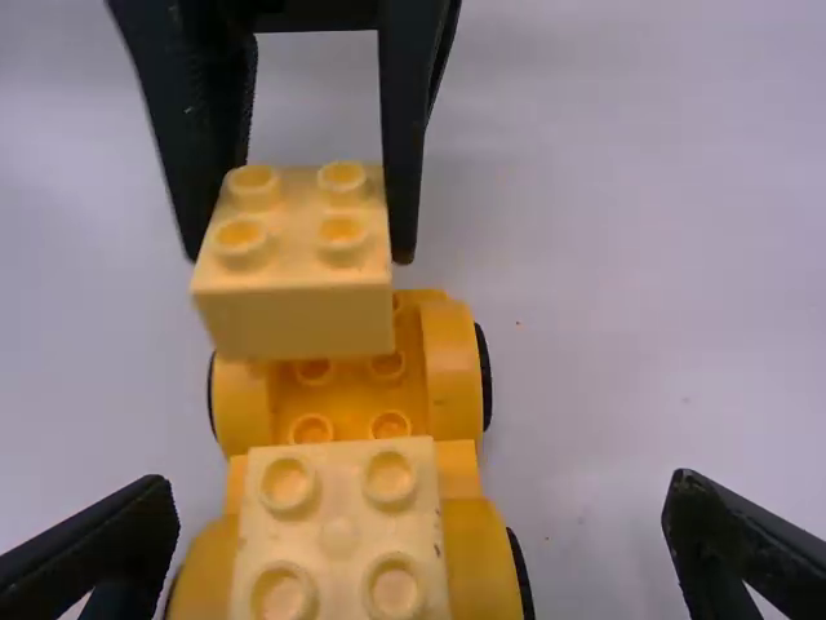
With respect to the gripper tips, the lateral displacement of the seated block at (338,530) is 12 millimetres left.
